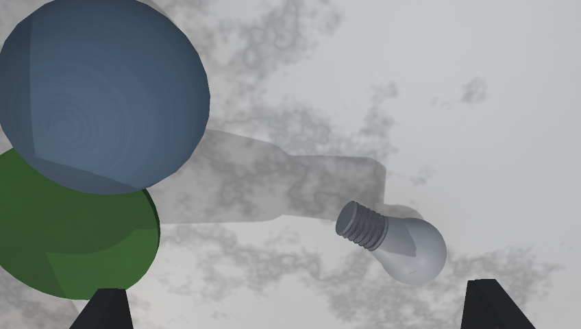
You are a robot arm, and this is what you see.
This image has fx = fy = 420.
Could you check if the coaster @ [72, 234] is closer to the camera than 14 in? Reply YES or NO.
YES
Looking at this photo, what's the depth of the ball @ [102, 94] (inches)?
It's about 5 in away.
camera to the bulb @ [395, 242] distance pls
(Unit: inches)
Approximately 7 in.
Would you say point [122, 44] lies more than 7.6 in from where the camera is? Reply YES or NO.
NO
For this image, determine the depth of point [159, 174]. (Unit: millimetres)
Point [159, 174] sits about 139 mm away.
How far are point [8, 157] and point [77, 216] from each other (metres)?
They're about 0.04 m apart.
